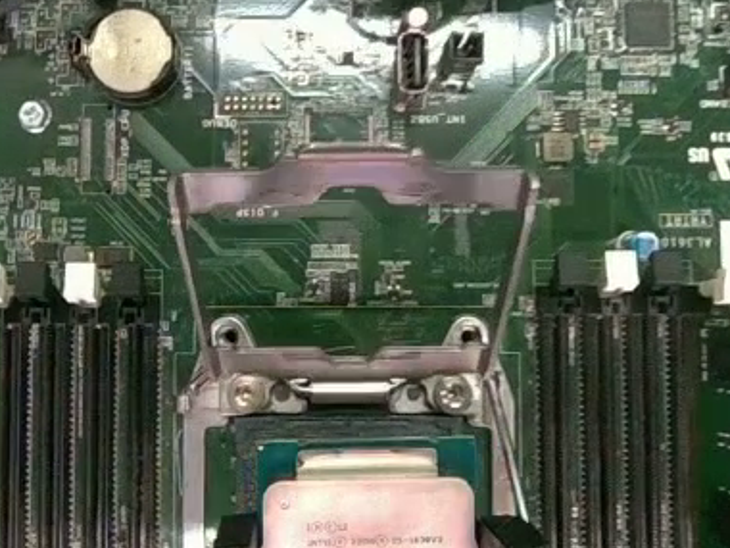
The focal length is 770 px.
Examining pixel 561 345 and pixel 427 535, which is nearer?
pixel 427 535

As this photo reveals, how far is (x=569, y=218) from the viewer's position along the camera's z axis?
0.181 m

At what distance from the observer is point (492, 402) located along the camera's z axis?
177 millimetres

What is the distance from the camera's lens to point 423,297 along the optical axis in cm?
17.9

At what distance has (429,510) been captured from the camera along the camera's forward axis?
0.156 metres

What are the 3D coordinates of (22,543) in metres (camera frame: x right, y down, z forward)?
(-0.078, 0.062, 0.171)

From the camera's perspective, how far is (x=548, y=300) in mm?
178

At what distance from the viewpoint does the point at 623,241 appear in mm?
182

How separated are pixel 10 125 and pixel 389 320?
10.1cm

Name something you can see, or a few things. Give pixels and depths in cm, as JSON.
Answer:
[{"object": "cpu cover", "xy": [348, 183], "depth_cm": 17.5}]

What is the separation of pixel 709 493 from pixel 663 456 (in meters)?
0.012

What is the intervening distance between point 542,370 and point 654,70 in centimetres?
7.6

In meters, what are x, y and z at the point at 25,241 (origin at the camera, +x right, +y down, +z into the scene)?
(-0.080, -0.008, 0.175)

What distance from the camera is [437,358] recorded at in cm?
17.6

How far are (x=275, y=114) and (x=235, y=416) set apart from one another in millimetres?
70

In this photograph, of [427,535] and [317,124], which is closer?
[427,535]

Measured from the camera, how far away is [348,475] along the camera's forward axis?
0.521ft
